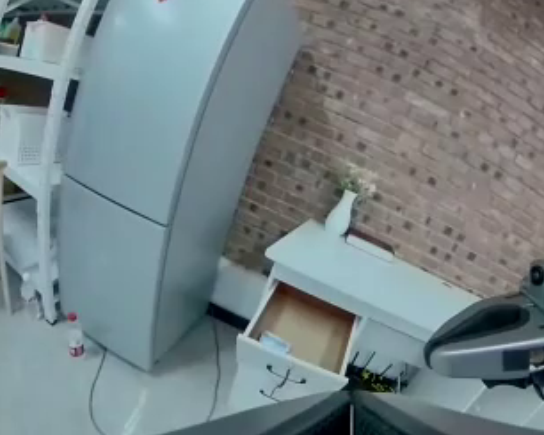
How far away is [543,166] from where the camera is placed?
98.6cm

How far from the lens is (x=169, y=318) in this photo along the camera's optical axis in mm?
1223

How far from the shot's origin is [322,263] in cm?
92.8

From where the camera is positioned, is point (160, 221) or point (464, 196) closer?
point (160, 221)

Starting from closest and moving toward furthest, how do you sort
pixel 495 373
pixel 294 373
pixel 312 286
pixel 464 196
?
pixel 495 373 → pixel 294 373 → pixel 312 286 → pixel 464 196

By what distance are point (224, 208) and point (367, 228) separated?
739 millimetres

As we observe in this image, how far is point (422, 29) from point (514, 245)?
4.229 feet

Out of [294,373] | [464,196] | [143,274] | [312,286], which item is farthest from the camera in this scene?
[464,196]

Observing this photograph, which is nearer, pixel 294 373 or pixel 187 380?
pixel 294 373

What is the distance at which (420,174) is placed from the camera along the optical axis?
1.239 meters

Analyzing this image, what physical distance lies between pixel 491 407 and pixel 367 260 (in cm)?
99.6

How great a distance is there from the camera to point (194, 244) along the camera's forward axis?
122.0 centimetres

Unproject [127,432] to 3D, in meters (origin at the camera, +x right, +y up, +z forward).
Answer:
(-0.625, -0.787, 0.852)

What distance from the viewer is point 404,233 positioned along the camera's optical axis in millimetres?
1305

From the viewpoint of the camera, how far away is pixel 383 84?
1244 millimetres

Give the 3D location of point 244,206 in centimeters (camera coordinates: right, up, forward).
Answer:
(-15.6, 6.1, 158.6)

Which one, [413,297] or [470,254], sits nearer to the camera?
[413,297]

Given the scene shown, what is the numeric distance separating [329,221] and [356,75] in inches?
30.01

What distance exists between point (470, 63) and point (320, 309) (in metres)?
1.433

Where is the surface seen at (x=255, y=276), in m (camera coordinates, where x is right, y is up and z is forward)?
(-0.108, -0.348, 1.630)

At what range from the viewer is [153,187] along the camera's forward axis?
36.16 inches

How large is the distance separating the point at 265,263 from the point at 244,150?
664mm

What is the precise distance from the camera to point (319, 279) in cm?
81.4
